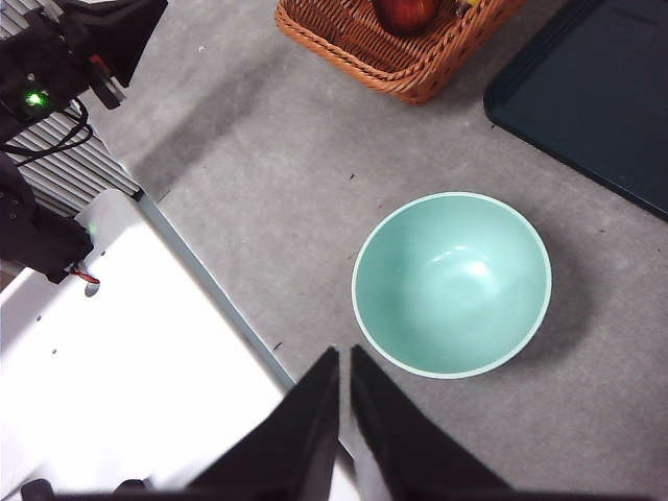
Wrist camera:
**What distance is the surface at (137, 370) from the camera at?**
Looks like 0.415 m.

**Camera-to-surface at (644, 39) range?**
0.353 m or so.

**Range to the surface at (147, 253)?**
Roughly 0.467 m.

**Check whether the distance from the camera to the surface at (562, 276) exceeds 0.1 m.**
Yes

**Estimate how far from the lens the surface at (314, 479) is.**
It's 0.083 m away.

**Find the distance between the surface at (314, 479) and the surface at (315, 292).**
About 0.297 m, straight-line.

